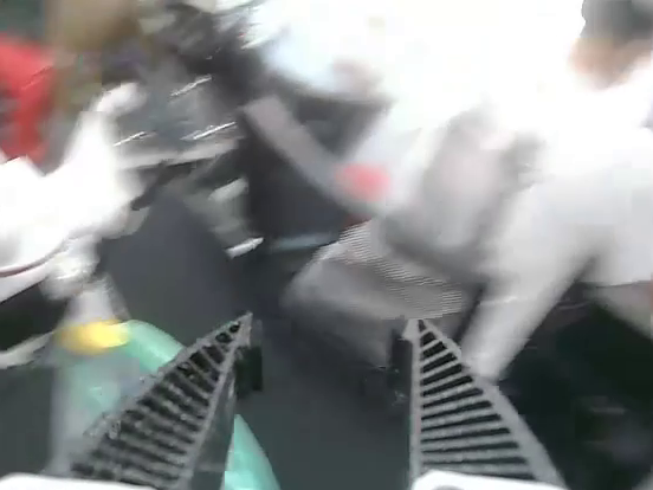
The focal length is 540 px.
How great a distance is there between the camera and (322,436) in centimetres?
53.6

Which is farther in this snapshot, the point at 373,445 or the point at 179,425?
the point at 373,445

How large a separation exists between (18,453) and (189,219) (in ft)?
1.453

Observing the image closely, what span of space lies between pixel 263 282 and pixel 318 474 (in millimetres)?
291

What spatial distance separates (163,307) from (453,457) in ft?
1.837

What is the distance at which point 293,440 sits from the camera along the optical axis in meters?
0.515

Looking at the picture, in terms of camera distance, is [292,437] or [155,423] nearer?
[155,423]

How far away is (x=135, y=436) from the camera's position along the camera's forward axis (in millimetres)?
86

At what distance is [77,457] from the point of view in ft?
0.266

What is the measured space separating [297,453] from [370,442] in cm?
8.7

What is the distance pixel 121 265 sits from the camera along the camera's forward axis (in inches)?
25.27

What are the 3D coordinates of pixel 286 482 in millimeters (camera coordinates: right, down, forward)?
(-35, 208, 474)

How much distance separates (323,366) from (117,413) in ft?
1.797

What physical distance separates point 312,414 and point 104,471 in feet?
1.624

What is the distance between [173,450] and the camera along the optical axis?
85mm

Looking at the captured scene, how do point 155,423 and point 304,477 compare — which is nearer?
point 155,423

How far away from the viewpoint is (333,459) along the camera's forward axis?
20.31 inches

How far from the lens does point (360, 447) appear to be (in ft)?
1.775

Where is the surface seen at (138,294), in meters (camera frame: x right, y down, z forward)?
(-0.215, 0.056, 0.609)

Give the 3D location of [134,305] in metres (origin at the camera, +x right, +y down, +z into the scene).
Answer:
(-0.213, 0.068, 0.588)

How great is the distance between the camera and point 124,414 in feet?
0.295
